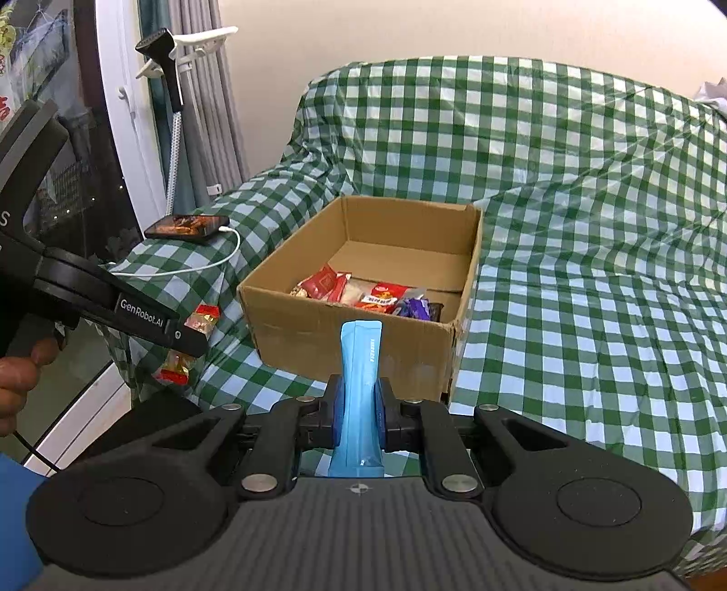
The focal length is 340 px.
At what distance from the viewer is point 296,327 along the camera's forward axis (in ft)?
1.33

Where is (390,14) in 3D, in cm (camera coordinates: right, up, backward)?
(7.9, 79.4, -67.8)

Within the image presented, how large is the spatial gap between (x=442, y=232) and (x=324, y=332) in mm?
339

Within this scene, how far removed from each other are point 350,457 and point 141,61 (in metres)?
1.29

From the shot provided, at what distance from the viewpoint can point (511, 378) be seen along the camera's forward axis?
41.2 cm

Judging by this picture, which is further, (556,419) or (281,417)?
(556,419)

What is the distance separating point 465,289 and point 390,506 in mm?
340

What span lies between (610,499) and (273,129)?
1229 millimetres

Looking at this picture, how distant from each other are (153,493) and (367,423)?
7.8 cm

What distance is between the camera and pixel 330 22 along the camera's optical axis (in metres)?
0.74

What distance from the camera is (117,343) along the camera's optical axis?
15.15 inches

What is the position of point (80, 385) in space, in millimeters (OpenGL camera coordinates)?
(-1006, -290, -882)

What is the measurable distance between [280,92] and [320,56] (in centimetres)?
19.3

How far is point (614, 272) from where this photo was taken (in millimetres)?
566

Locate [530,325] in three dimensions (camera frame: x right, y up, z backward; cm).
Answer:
(26.9, -3.3, -49.4)

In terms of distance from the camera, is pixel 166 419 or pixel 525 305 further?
pixel 525 305

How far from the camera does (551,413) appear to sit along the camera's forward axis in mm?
355

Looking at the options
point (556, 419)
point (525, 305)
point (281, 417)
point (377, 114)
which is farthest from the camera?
point (377, 114)

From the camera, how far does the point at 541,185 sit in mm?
614

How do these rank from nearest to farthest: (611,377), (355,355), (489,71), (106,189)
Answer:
1. (355,355)
2. (611,377)
3. (489,71)
4. (106,189)

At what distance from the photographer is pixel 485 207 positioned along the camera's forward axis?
0.66 metres

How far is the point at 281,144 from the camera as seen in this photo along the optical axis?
1.06 meters

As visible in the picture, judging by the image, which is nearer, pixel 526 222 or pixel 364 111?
pixel 526 222
